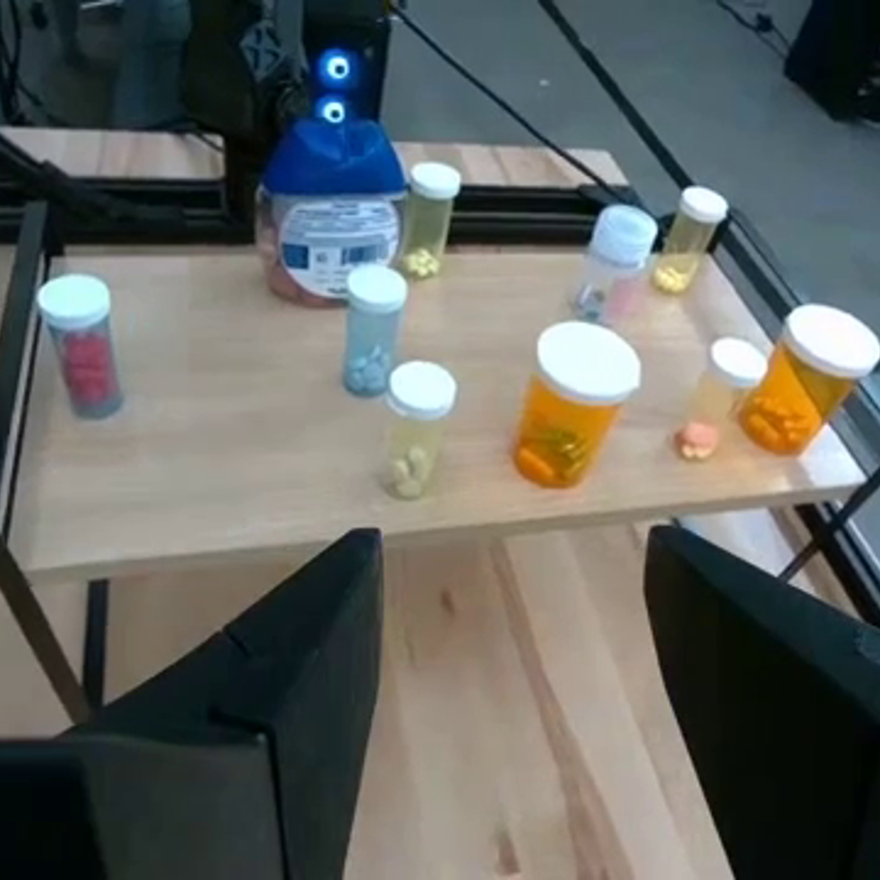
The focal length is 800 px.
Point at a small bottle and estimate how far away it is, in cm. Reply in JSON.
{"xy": [702, 206], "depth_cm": 44.7}
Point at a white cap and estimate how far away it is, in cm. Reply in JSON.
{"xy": [590, 365], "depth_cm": 32.8}
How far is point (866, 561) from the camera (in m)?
0.54
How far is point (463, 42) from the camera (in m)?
3.15
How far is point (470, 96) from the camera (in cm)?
284.1
